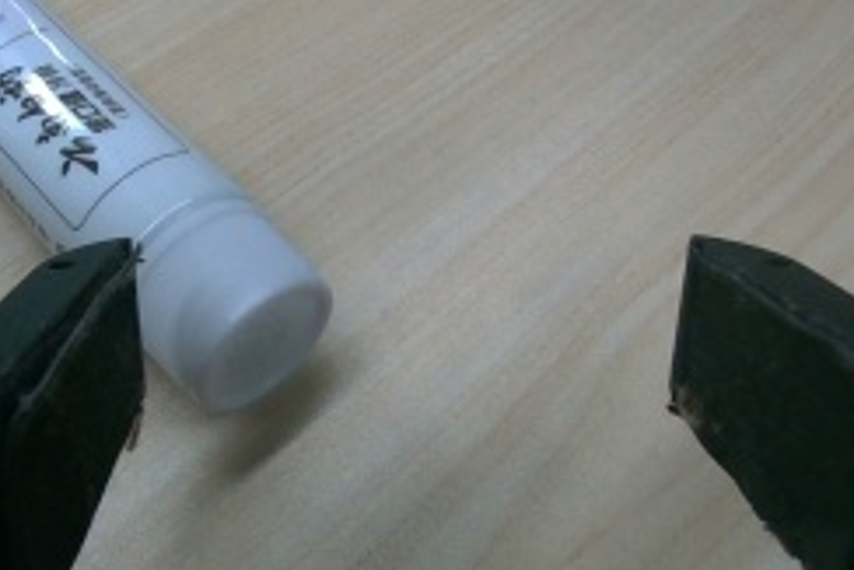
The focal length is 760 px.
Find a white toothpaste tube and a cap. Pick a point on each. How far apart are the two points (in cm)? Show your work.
White toothpaste tube: at (99, 169), depth ≈ 12.0 cm
Cap: at (232, 291), depth ≈ 11.0 cm
Gap across the image ≈ 2.9 cm
Depth gap = 12.0 − 11.0 = 1.0 cm
Distance = √(gap across the image² + depth gap²) = √(2.9² + 1.0²) = 3.1 cm
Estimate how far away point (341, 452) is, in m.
0.12
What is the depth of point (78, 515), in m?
0.08
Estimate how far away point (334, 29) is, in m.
0.18
